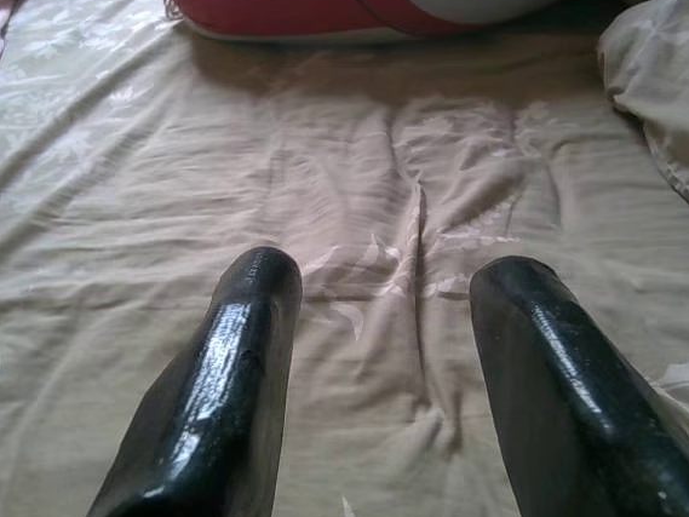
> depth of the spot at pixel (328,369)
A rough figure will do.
Approx. 13 inches
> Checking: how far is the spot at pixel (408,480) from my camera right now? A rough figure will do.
Approx. 11 inches
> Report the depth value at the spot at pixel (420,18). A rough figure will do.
Approx. 24 inches
